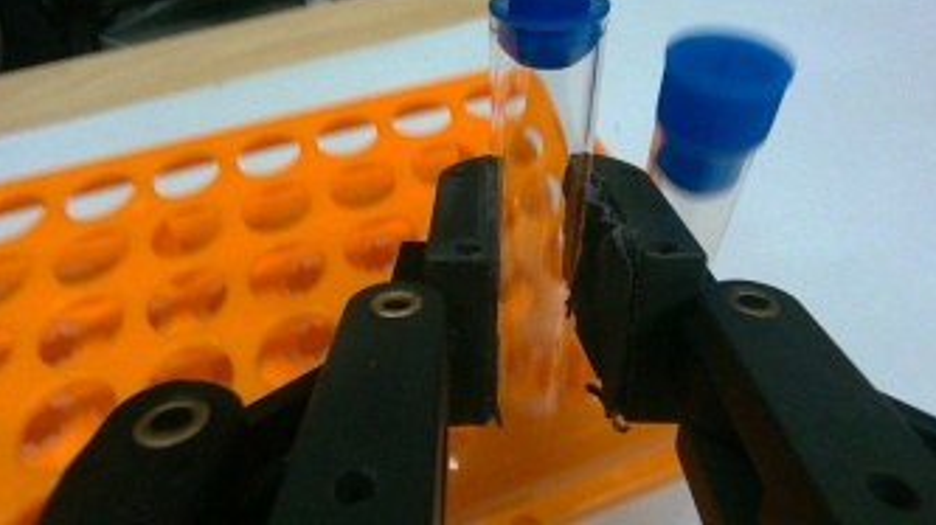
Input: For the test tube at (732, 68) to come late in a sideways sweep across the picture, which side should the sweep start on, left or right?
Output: left
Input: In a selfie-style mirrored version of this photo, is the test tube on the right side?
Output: no
